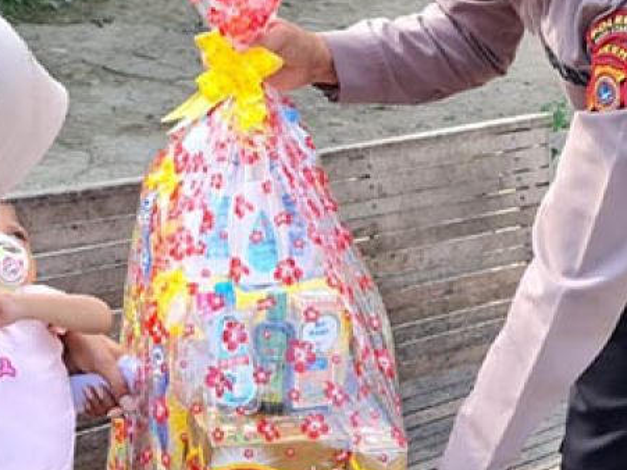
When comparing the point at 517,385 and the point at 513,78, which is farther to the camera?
the point at 513,78

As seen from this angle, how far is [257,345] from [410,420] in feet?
3.70

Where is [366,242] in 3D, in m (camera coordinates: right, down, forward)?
(0.11, 0.02, 2.92)

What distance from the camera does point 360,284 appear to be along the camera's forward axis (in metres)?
2.10

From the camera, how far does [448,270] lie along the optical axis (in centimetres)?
313

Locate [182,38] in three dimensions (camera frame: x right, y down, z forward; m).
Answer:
(-0.74, -1.12, 7.92)

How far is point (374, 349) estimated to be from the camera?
2.04m

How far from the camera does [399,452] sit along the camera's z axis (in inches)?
74.6

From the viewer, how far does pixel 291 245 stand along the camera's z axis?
1.97m

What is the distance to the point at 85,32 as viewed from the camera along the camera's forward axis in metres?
7.84

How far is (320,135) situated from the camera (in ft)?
20.8

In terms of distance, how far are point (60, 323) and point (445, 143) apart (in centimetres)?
133

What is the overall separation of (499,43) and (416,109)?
4.78m

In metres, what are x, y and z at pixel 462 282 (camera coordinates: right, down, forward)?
(0.34, 0.11, 3.16)

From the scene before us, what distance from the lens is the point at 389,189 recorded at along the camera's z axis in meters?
2.94

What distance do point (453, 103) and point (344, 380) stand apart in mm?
5755

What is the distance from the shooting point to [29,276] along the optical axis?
6.55 feet

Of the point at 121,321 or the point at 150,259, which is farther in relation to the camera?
the point at 121,321

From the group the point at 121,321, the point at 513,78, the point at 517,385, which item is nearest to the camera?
the point at 517,385

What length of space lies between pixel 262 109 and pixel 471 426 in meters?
0.55

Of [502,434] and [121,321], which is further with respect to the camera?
[121,321]

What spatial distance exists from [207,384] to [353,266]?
35 centimetres

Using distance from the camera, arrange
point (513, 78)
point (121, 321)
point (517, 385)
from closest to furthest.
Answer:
1. point (517, 385)
2. point (121, 321)
3. point (513, 78)
